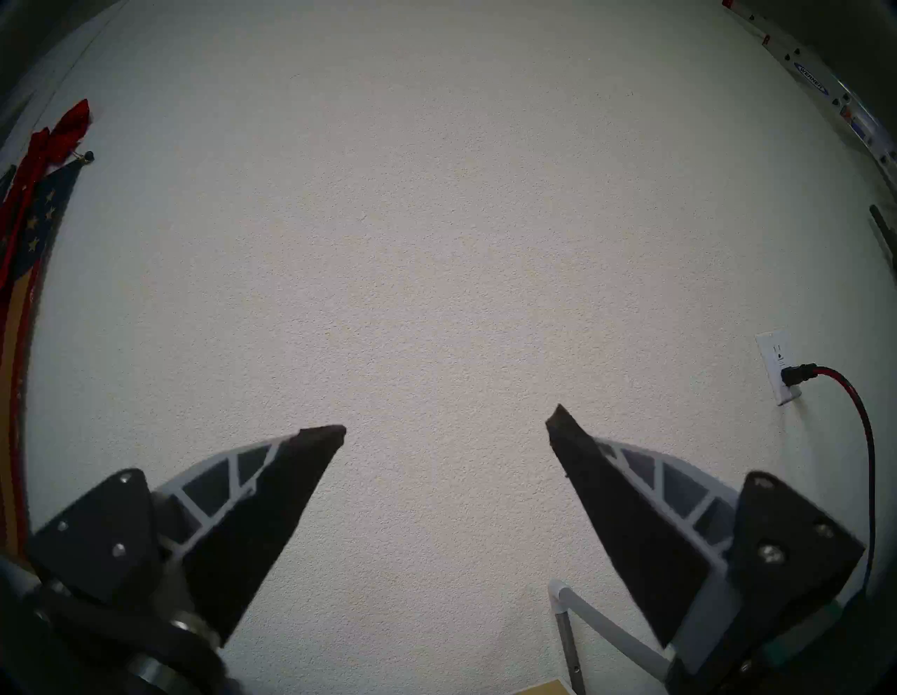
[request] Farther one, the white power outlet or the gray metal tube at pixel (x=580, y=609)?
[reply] The white power outlet is deeper.
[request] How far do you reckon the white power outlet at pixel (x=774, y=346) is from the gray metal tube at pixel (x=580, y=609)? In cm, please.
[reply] roughly 50.5 centimetres
